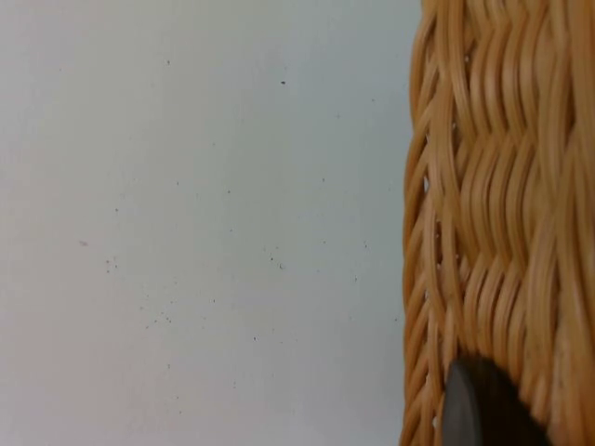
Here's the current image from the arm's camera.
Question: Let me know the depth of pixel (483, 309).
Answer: 4.2 inches

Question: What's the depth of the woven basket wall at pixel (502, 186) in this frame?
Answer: 4.0 inches

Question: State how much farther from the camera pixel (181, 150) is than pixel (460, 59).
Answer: 4.9 inches

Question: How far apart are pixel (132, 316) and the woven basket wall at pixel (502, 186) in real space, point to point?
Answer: 6.6 inches

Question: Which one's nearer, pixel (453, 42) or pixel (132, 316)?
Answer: pixel (453, 42)

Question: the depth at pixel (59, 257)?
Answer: 8.4 inches

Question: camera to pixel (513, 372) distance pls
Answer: 3.9 inches

